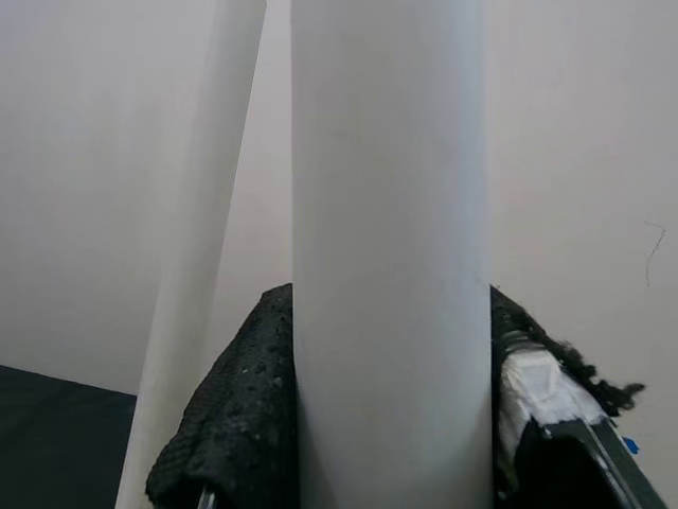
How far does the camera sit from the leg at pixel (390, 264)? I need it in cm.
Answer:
Looks like 5.9 cm.
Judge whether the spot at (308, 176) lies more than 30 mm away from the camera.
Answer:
yes
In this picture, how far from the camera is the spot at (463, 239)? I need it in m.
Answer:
0.062 m, roughly.
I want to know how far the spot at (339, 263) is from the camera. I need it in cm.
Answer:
That's 6.1 cm.
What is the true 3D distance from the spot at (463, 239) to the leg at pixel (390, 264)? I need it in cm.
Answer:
Roughly 1.2 cm in a straight line.
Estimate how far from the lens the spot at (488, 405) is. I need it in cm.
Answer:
Roughly 6.6 cm from the viewpoint.
